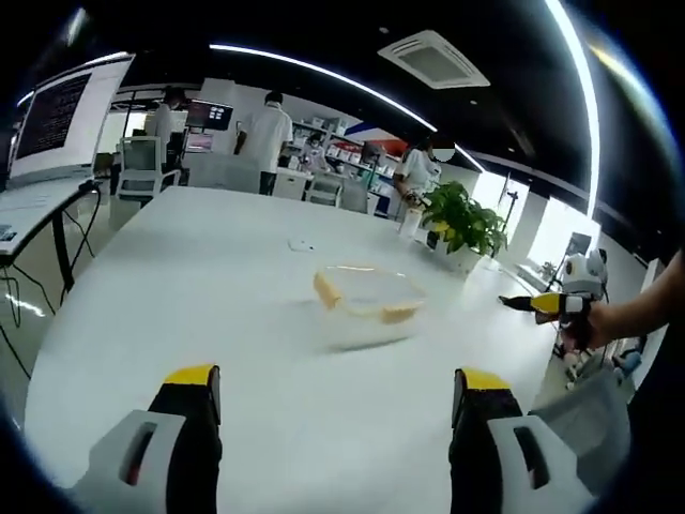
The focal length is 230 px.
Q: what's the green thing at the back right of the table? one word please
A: plant
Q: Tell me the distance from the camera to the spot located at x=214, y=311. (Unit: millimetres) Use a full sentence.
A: The spot located at x=214, y=311 lies at roughly 278 millimetres from the camera.
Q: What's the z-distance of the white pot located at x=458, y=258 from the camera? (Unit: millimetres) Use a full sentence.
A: The picture puts the white pot located at x=458, y=258 at a depth of 783 millimetres.
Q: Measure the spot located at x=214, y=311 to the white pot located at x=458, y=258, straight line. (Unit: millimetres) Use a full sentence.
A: The spot located at x=214, y=311 and the white pot located at x=458, y=258 are 813 millimetres apart.
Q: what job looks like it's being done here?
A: it looks like grippers are being used to handle a clear container with yellowish edges on a tabletop.
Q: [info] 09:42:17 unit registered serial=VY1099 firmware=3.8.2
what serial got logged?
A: the serial in the log is VY1099.
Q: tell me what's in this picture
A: a fisheye view of an office with a big white work surface, a clear container with yellowish edges on it, gripper jaws in front, and a few people in the background.
